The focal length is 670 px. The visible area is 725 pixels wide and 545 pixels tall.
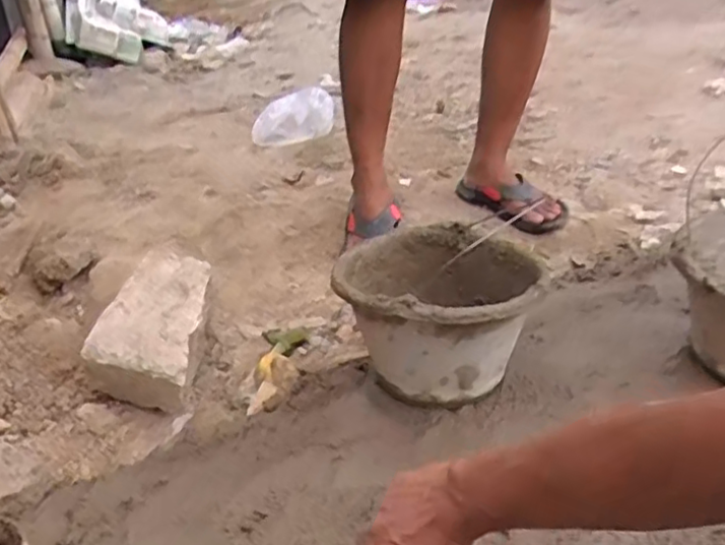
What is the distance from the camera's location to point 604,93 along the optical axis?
1972 millimetres

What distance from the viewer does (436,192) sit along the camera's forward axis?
146.6 cm

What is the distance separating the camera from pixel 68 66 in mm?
2441

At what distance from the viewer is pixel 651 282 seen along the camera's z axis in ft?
3.37

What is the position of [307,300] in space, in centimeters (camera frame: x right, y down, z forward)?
(-9.5, 4.8, 115.2)

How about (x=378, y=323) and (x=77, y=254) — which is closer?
(x=378, y=323)

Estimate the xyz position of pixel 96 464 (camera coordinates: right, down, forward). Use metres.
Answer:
(-0.320, 0.231, 0.813)

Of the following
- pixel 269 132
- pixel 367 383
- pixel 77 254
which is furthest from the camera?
pixel 269 132

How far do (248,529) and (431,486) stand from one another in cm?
25.3

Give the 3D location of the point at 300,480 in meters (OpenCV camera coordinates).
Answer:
(-0.069, 0.229, 0.743)

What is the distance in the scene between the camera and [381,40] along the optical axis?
1141 mm

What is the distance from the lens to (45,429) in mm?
827

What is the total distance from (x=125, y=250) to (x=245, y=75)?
159.9 centimetres

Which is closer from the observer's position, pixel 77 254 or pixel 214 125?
pixel 77 254

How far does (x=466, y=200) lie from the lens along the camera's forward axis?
143.8 cm

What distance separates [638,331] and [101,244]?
861 mm

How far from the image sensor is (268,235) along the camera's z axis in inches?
49.66

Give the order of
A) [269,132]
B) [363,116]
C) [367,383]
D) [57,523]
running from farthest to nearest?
[269,132], [363,116], [367,383], [57,523]

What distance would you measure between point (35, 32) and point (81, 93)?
0.26m

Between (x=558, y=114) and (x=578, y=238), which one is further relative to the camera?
(x=558, y=114)

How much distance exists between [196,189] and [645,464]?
119.6 centimetres

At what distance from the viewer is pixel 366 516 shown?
68.9 centimetres

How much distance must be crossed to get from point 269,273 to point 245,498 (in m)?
0.53
